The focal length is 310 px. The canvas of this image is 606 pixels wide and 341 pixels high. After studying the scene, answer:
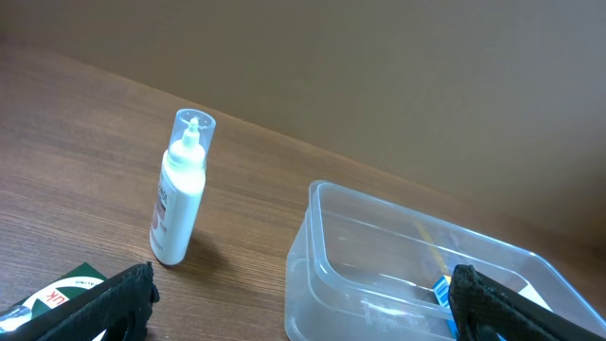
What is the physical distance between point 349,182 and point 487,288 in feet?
1.615

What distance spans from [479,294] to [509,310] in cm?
1.1

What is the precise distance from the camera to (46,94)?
0.422m

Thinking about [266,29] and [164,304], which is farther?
[266,29]

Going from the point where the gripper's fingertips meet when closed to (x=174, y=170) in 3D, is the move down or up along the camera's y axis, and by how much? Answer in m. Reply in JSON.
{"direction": "up", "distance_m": 0.034}

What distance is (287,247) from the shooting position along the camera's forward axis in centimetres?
36.2

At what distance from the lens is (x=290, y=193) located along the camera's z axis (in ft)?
1.505

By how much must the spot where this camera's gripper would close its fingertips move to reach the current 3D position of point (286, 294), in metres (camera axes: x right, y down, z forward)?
(-0.017, 0.088, 0.209)

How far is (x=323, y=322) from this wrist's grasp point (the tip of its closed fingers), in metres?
0.167

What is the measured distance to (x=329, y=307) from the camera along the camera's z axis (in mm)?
226

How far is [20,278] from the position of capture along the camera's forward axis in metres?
0.223

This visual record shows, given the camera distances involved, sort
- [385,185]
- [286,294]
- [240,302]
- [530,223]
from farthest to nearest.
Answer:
[530,223] → [385,185] → [286,294] → [240,302]

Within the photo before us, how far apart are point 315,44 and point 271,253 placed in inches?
14.46

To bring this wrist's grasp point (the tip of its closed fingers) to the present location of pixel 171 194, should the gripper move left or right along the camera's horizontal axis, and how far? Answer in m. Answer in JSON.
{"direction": "left", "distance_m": 0.102}

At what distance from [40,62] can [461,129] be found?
0.758 meters

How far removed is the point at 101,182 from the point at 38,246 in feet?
0.316

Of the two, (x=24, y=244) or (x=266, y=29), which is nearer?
(x=24, y=244)

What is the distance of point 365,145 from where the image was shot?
639mm

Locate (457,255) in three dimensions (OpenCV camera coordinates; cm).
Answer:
(18.0, 9.9, 35.9)

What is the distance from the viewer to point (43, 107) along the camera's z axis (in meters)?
0.394

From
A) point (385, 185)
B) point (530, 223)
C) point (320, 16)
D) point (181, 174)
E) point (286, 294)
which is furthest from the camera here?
point (530, 223)

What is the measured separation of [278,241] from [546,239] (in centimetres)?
73.3

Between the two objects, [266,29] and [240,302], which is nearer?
[240,302]

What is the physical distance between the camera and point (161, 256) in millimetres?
274

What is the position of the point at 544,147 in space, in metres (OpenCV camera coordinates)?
(0.515, -0.051, 0.650)

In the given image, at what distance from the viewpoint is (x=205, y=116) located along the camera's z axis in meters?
0.243

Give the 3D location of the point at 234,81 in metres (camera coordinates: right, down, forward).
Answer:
(-0.128, -0.164, 0.563)
